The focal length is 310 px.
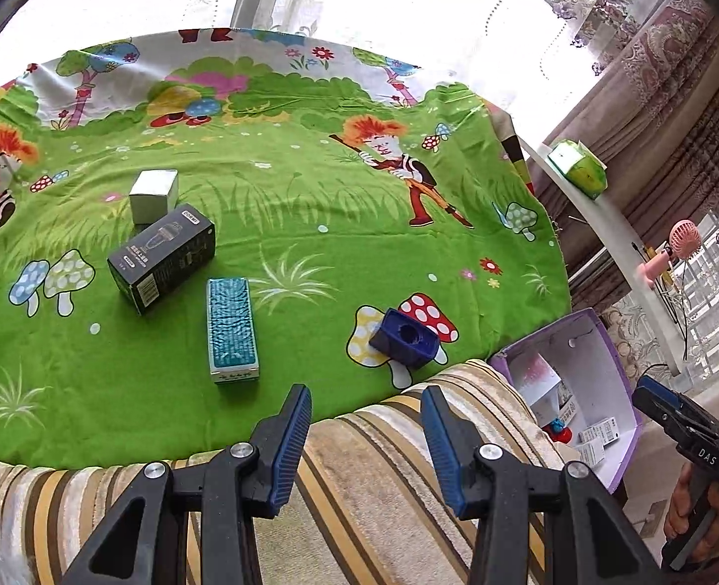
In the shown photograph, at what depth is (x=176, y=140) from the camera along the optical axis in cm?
32.8

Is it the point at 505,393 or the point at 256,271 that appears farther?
the point at 256,271

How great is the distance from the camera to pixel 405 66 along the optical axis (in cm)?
55.4

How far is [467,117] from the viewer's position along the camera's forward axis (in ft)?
1.506

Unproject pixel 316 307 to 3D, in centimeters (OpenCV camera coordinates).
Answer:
(-3.5, 1.2, 25.0)

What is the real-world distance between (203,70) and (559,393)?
800 millimetres

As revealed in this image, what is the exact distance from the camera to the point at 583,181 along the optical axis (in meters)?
0.530

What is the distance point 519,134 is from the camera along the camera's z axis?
60.6 cm

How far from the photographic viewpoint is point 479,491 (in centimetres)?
6.2

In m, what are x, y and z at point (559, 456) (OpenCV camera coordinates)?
(0.145, 0.116, 0.163)

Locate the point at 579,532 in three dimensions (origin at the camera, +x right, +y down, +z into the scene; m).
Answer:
(0.049, 0.052, 0.038)

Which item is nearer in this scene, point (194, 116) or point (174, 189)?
point (174, 189)

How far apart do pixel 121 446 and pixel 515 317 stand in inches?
15.43

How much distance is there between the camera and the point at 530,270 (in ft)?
1.258

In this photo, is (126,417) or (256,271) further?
(256,271)

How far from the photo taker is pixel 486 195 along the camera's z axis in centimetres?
42.0

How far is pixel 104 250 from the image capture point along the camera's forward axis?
20.4 cm

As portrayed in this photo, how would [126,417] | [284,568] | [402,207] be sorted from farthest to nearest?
[402,207]
[126,417]
[284,568]

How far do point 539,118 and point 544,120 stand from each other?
26 mm

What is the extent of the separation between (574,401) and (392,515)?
1.588 feet

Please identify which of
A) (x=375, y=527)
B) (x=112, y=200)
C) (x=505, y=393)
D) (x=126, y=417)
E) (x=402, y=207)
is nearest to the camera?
(x=375, y=527)

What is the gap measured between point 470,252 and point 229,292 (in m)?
0.293

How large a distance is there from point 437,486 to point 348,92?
0.587m
